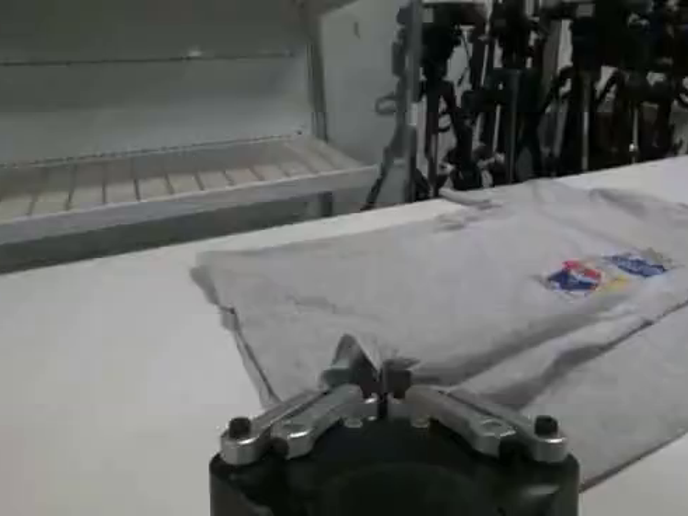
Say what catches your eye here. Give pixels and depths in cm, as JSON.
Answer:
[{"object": "shirt", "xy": [517, 295], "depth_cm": 39.9}]

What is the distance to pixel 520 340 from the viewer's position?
339 mm

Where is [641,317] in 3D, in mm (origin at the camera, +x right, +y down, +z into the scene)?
(232, 46, 354)

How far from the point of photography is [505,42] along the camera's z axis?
4.069ft

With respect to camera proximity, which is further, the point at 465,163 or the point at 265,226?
the point at 265,226

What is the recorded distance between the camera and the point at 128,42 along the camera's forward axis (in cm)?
104.1

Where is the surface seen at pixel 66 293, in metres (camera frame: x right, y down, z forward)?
(-0.250, 0.032, 0.418)

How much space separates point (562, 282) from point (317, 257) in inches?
9.21

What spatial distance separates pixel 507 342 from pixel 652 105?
1.471 metres

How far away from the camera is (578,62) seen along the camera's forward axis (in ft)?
4.409

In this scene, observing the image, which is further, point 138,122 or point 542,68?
point 542,68

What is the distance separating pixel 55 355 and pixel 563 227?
51.5 cm

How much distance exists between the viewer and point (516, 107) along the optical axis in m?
1.292

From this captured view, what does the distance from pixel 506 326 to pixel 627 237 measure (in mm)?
247

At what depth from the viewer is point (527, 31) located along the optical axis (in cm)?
120.8

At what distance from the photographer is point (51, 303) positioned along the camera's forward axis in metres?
0.404

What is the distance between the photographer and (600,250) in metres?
0.475

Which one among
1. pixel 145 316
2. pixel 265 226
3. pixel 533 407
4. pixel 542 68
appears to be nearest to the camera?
pixel 533 407
